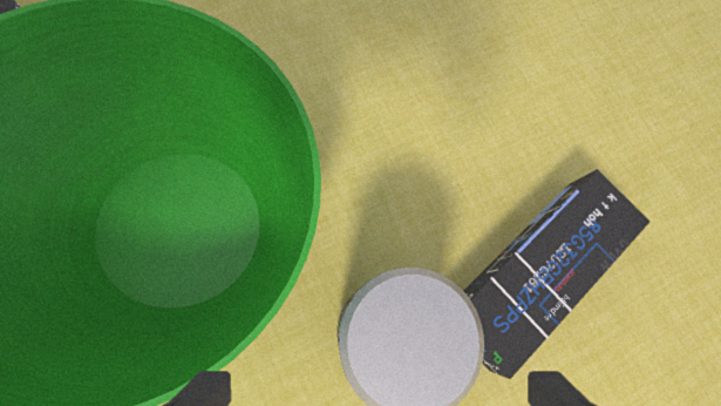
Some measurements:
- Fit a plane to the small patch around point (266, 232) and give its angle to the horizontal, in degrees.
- 60°
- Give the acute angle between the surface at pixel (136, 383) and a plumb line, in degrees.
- 19°
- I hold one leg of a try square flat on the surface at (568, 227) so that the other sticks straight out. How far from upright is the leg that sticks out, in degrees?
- 0°
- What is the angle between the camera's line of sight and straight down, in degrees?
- 16°
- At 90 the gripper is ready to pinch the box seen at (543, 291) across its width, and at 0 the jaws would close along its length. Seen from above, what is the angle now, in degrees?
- 43°
